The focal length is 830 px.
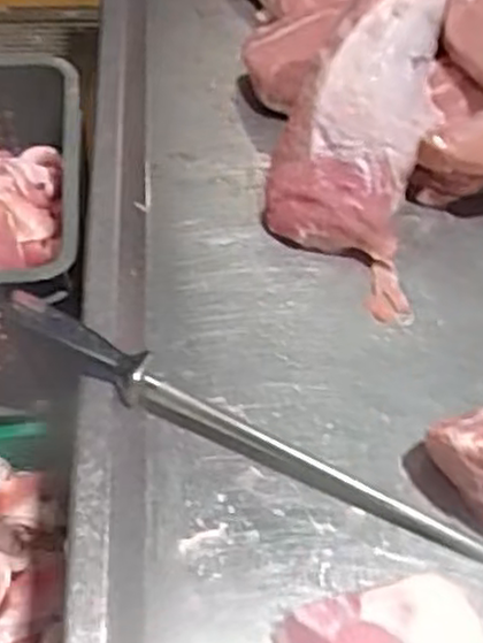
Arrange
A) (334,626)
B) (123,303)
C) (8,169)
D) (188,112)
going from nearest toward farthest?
1. (334,626)
2. (123,303)
3. (188,112)
4. (8,169)

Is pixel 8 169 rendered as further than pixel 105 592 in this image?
Yes

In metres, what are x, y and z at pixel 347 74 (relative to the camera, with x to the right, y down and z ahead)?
(0.097, -0.225, 0.770)

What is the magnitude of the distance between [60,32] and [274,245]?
1969mm

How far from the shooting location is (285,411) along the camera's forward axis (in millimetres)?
670

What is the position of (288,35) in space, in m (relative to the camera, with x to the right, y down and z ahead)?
(0.052, -0.319, 0.942)

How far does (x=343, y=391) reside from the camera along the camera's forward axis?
689 millimetres

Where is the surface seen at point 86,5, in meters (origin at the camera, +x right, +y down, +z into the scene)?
(-0.450, -0.920, 2.467)

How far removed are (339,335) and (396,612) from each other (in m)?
0.266

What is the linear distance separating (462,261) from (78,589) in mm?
479

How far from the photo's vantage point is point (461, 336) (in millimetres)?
744

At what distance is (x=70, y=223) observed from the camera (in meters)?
1.040

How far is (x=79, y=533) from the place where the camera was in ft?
1.847

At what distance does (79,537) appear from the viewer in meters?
0.560

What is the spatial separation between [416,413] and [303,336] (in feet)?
0.383

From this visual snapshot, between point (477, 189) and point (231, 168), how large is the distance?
0.249 metres

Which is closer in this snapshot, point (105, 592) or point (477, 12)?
point (105, 592)

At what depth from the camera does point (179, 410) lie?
64.8 centimetres

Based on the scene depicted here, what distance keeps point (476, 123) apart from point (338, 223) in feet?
0.566

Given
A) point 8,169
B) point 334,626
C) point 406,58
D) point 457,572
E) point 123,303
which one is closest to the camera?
point 334,626

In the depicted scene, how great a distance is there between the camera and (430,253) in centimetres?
81.7

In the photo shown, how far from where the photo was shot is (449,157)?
808 mm
